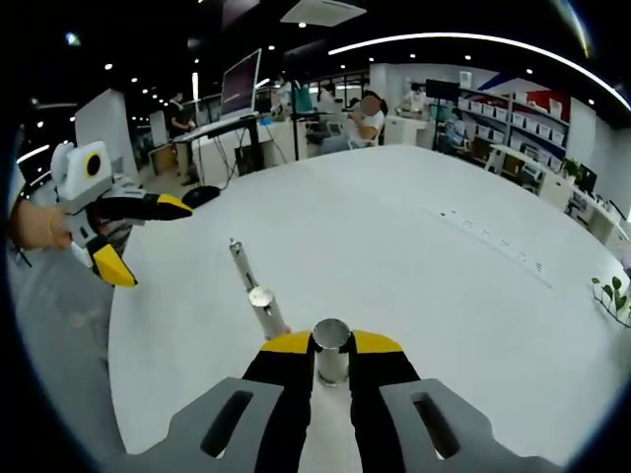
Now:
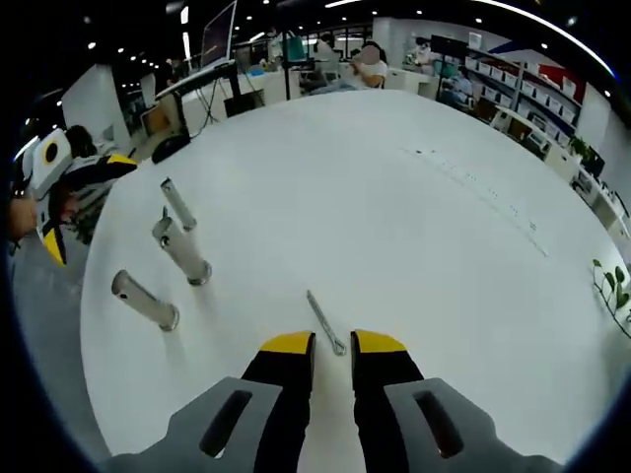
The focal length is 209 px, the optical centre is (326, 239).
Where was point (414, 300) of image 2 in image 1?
[455, 341]
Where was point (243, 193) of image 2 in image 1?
[294, 257]
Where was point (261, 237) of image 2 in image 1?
[326, 301]
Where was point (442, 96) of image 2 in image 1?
[438, 141]
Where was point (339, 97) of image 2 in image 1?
[355, 155]
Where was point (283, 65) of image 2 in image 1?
[292, 116]
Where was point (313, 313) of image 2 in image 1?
hidden
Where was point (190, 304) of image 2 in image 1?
hidden
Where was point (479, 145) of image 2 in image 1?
[485, 197]
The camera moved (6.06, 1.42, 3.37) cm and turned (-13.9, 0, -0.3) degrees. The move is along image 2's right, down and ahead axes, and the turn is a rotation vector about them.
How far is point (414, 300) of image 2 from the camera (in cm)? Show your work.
Same point in image 1: (455, 341)
Lens distortion: too large to triangulate
Depth by eye ≈ 14.7 cm
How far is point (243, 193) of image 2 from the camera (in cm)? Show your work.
Same point in image 1: (294, 257)
Lens distortion: too large to triangulate
Depth by eye ≈ 23.7 cm
